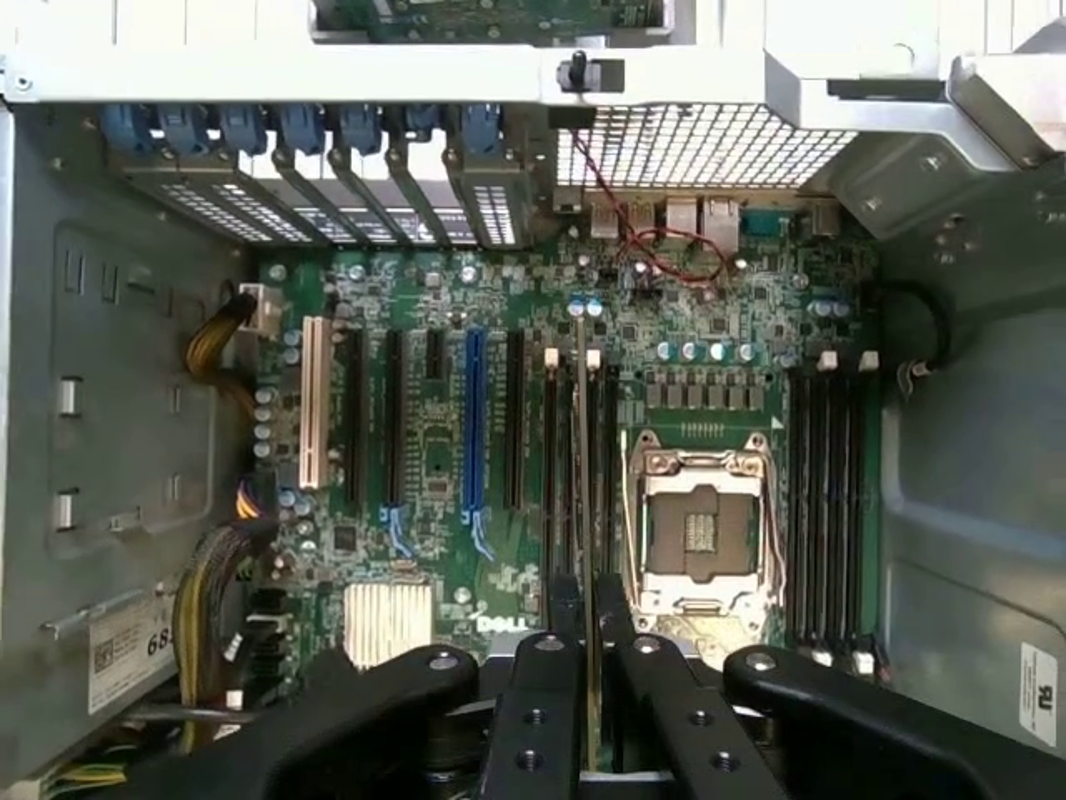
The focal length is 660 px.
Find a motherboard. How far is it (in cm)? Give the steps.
Location: (420, 424)
Edge pixels: (256, 452), (877, 433)
Apparent size = √((877 − 256)² + (452 − 433)²) = 621 px
Actual size ≈ 31.6 cm
Depth = focal length × actual size / apparent size = 660 × 31.6 / 621 = 33.6 cm
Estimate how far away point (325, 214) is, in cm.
28.6
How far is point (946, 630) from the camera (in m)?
0.277
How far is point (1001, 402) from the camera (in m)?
0.250
